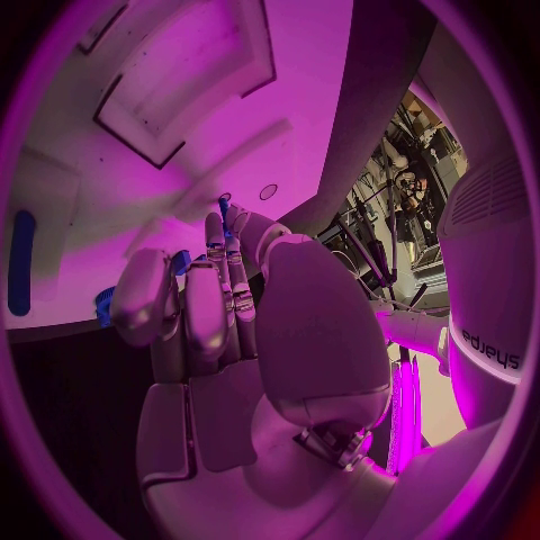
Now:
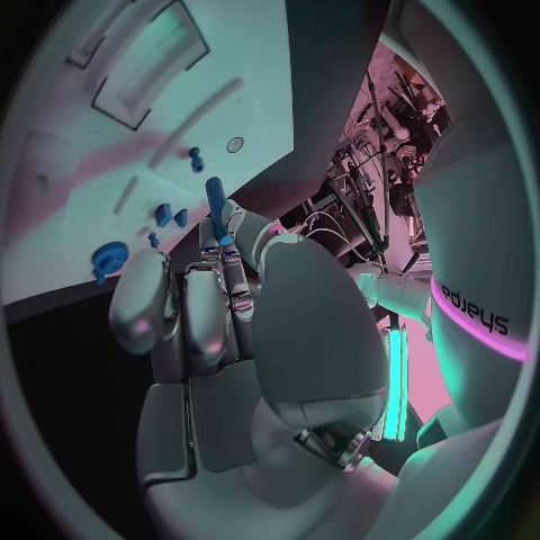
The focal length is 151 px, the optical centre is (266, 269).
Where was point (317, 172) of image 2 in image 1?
[331, 210]
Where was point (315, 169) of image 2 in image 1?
[330, 208]
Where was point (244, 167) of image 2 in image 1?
[270, 212]
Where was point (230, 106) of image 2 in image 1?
[272, 150]
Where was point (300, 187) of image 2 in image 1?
[313, 224]
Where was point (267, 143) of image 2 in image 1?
[296, 188]
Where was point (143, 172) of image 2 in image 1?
[162, 215]
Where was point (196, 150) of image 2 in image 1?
[227, 195]
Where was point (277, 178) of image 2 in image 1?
[295, 219]
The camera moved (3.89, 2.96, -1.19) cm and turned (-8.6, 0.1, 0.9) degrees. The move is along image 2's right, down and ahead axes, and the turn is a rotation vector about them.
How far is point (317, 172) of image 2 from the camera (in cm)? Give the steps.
Match in image 1: (331, 210)
Lens distortion: too large to triangulate
Estimated depth ≈ 42.2 cm
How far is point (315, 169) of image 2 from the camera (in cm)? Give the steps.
Match in image 1: (330, 208)
Lens distortion: too large to triangulate
Estimated depth ≈ 38.5 cm
